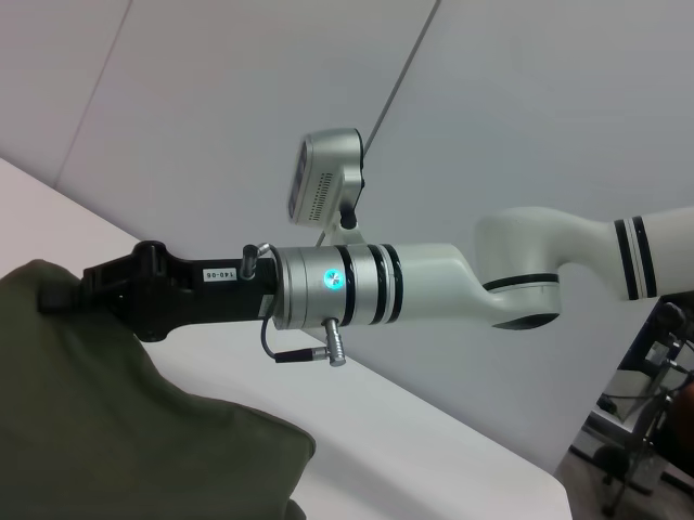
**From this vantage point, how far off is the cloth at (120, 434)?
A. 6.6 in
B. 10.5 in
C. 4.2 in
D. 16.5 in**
D

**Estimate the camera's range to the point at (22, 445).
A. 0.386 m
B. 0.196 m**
A

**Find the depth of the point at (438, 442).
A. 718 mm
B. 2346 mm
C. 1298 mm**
A

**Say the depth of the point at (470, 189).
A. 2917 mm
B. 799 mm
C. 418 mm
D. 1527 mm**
B

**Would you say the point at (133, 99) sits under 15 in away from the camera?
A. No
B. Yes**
A

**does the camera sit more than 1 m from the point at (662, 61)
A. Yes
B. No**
B

